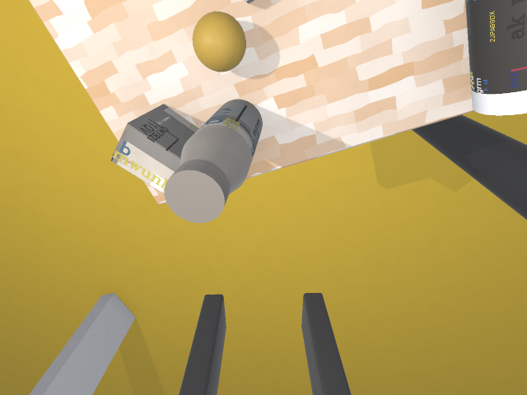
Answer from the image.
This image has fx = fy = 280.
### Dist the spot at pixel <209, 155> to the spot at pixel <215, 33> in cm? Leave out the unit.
9.5

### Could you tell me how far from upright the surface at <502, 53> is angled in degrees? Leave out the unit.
39

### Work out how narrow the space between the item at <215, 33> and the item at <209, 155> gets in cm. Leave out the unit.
2.4

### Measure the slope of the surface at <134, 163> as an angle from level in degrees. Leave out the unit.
0

